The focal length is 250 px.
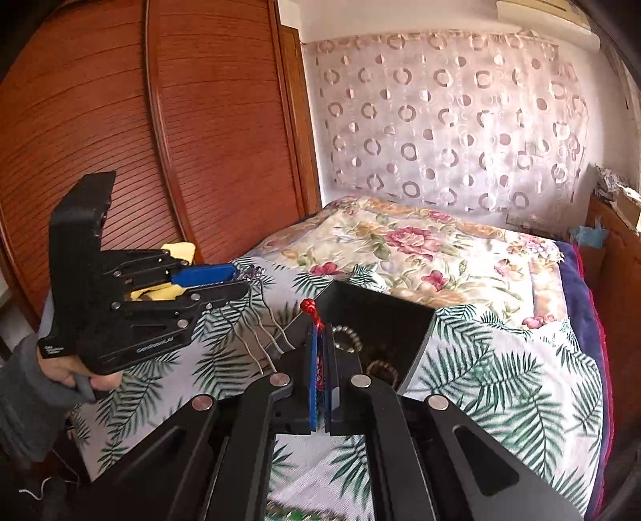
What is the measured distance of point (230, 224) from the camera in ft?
3.394

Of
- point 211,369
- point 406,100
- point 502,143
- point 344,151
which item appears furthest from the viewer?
point 344,151

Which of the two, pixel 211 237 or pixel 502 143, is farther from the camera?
pixel 502 143

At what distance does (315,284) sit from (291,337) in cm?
15.5

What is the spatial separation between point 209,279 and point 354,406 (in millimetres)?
172

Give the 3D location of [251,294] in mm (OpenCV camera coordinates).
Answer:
(-110, 40, 389)

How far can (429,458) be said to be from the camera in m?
0.051

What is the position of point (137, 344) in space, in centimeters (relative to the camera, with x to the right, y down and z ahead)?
(-11.0, 4.4, 11.4)

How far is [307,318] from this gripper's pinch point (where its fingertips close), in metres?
0.131

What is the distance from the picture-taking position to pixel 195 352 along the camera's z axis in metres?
0.295

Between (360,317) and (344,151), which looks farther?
(344,151)

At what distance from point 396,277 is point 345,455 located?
0.699m

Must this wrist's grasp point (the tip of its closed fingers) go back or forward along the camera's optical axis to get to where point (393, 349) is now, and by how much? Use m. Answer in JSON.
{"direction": "forward", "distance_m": 0.126}

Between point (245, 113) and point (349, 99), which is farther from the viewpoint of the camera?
point (349, 99)

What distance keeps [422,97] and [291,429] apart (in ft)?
6.684

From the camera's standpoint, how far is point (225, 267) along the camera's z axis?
20.6 cm

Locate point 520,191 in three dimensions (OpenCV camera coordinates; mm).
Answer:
(1495, -588, 1313)

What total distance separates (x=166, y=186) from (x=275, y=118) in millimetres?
648

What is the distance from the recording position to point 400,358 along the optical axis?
0.238 m

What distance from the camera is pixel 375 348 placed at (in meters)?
0.260

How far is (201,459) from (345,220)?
1.222 metres

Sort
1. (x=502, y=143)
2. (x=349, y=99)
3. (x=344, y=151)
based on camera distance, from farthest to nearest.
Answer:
(x=344, y=151)
(x=349, y=99)
(x=502, y=143)

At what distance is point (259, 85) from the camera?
911mm

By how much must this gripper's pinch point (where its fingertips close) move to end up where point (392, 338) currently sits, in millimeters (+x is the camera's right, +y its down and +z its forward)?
(81, 40, 132)

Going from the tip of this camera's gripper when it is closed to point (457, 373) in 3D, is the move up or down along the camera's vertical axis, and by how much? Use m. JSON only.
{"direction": "down", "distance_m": 0.074}

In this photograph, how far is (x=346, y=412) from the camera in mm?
68

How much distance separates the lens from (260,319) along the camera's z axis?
0.336 meters
